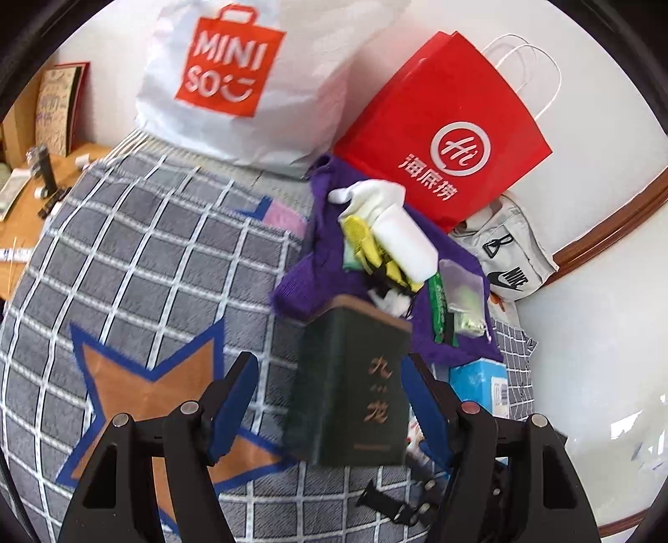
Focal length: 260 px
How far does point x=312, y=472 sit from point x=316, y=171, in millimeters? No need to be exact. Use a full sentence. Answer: The segment joining point x=316, y=171 and point x=312, y=472 has a length of 301 mm.
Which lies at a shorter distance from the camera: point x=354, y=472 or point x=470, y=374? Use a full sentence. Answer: Measured from the camera, the closer of point x=354, y=472 and point x=470, y=374 is point x=354, y=472.
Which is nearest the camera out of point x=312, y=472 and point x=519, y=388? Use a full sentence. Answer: Of point x=312, y=472 and point x=519, y=388, the camera is closer to point x=312, y=472.
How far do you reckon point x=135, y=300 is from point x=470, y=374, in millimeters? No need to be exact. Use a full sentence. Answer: In the real scene, point x=135, y=300 and point x=470, y=374 are separated by 360 mm, point to point.
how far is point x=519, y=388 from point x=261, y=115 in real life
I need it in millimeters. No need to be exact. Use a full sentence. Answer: Between point x=261, y=115 and point x=519, y=388, the distance is 660 mm.
